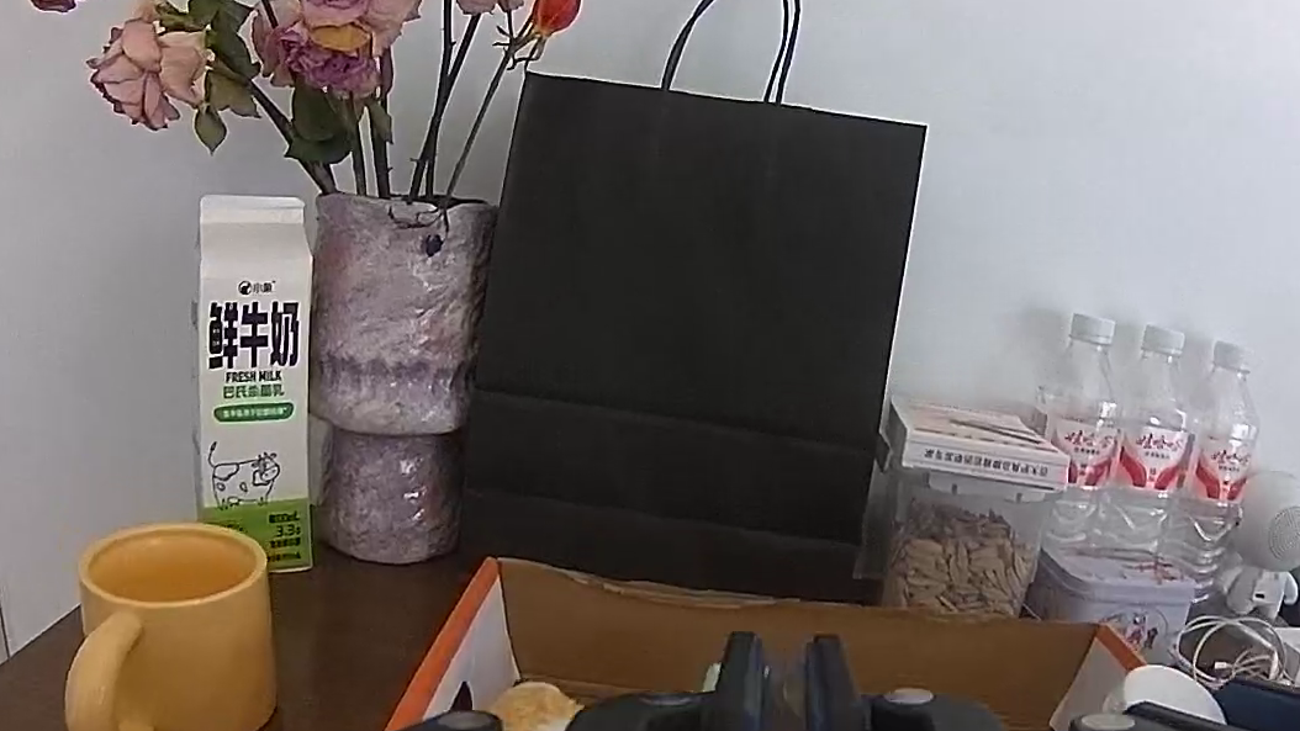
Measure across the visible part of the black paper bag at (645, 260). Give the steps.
Real span ≈ 24.9 cm
Edges: (496, 237), (898, 301)
Apparent span = √((898 - 496)² + (301 - 237)²) = 407 px
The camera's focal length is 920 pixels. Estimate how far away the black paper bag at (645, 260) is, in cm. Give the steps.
Distance = focal length · real span / apparent span = 920 · 24.9 / 407 = 56.3 cm
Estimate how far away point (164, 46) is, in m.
0.389
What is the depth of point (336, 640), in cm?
46.2
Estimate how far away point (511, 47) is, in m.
0.405
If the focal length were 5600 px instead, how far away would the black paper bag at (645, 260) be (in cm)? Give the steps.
Distance = focal length · real span / apparent span = 5600 · 24.9 / 407 = 342.6 cm
